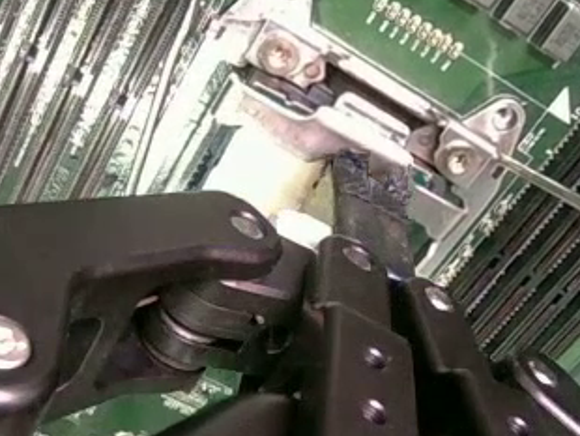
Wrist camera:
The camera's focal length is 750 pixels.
**From the camera's point of view, which is nearer: the spot at (x=397, y=285) or the spot at (x=195, y=83)? Tell me briefly.**
Going with the spot at (x=397, y=285).

**Distance, the spot at (x=320, y=244) to the spot at (x=145, y=234)? Tell me briefly.**
Looks like 36 mm.

**How far off is the spot at (x=358, y=81) from whoever took this picture? Tell me briefly.**
Roughly 159 mm.

**Give me the range from the camera to the spot at (x=360, y=105). Answer in a sentence.**
I'd estimate 152 mm.

**What distance separates the spot at (x=145, y=234) from the camera? Tell me briefly.**
Close to 99 mm.

**Camera-to-spot at (x=320, y=244) range? Tell me briefly.**
Maybe 125 mm.

